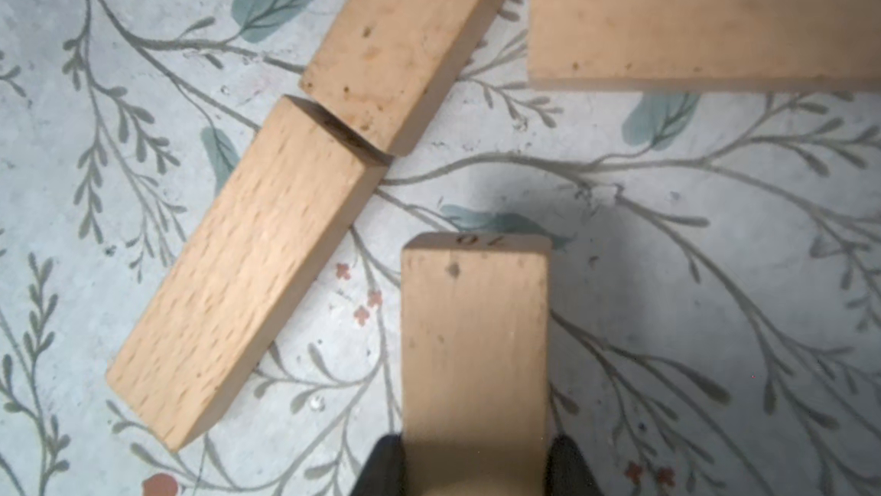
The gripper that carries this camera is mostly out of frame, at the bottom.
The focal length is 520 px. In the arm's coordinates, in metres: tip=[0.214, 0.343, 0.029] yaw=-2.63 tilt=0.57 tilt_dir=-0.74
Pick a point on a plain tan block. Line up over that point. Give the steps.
Plain tan block: at (475, 336)
Spot straight below the gripper: (484, 467)
Error right in the picture ≈ 0.000 m
Error up in the picture ≈ 0.025 m
Picture right, in the arm's axes = (cos(yaw), sin(yaw)) = (cos(-2.63), sin(-2.63)) = (-0.872, -0.490)
Picture up, in the arm's axes = (-sin(yaw), cos(yaw)) = (0.490, -0.872)
Move = error right × picture right + error up × picture up = 0.000 × (-0.872, -0.490) + 0.025 × (0.490, -0.872) = (0.012, -0.022) m
Goal = tip + move = (0.214, 0.343) + (0.012, -0.022) = (0.226, 0.321) m
Length of the move = √(0.012² + (-0.022)²) = 0.025 m
Lined up before the move (within 0.02 m)? 0.025 ≥ 0.02, so no
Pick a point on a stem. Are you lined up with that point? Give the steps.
Stem: at (487, 166)
Spot straight below the gripper: (484, 467)
Error right in the picture ≈ -0.003 m
Error up in the picture ≈ 0.053 m
Picture right, in the arm's axes = (cos(yaw), sin(yaw)) = (cos(-2.63), sin(-2.63)) = (-0.872, -0.490)
Picture up, in the arm's axes = (-sin(yaw), cos(yaw)) = (0.490, -0.872)
Move = error right × picture right + error up × picture up = -0.003 × (-0.872, -0.490) + 0.053 × (0.490, -0.872) = (0.029, -0.045) m
Goal = tip + move = (0.214, 0.343) + (0.029, -0.045) = (0.243, 0.298) m
Length of the move = √(0.029² + (-0.045)²) = 0.054 m
Lined up (within 0.02 m)? 0.054 ≥ 0.02, so no
